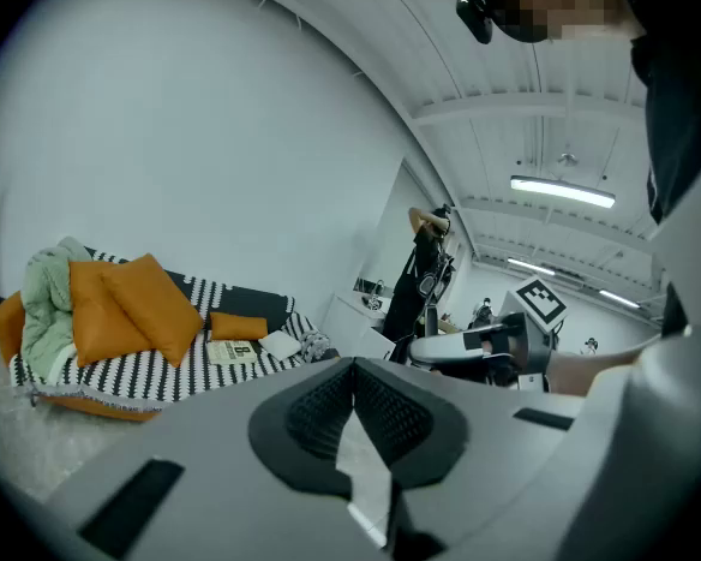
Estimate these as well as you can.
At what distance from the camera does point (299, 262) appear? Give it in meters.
1.410m

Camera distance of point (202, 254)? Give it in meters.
0.943m

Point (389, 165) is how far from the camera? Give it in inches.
66.8in

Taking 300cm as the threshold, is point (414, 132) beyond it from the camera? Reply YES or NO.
NO

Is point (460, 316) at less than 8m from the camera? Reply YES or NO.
YES

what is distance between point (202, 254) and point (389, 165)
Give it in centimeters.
187.4cm

